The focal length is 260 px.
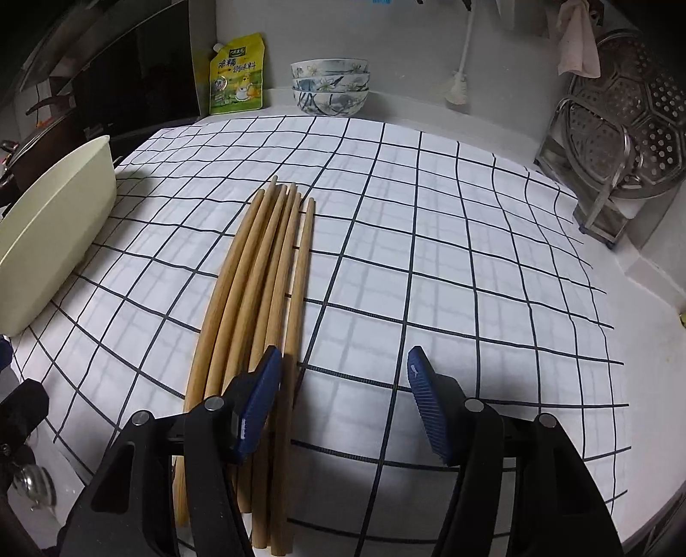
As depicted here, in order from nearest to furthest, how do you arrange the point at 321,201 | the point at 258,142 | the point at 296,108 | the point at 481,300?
the point at 481,300 → the point at 321,201 → the point at 258,142 → the point at 296,108

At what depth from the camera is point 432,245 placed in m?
0.186

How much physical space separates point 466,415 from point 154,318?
17.4cm

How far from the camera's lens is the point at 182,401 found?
10.9 cm

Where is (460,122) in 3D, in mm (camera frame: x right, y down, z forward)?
(206, -302, 362)

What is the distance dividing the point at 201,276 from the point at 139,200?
6.69 inches

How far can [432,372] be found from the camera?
95 millimetres

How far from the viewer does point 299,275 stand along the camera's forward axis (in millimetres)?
158

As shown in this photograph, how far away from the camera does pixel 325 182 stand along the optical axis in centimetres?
22.9

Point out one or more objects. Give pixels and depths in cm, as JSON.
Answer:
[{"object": "brush", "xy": [457, 92], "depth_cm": 31.7}, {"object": "checked cloth", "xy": [450, 266], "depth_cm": 17.5}]

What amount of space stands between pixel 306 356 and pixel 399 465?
7.2 cm

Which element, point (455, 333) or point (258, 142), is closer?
point (455, 333)

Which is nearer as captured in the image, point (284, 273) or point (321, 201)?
point (284, 273)

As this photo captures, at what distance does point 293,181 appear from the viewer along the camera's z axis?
227mm

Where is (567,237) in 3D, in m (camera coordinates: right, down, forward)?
(0.253, -0.062, 0.215)

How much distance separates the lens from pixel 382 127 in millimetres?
278

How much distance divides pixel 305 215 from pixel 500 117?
0.423 meters

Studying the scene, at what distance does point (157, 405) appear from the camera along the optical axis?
105 millimetres
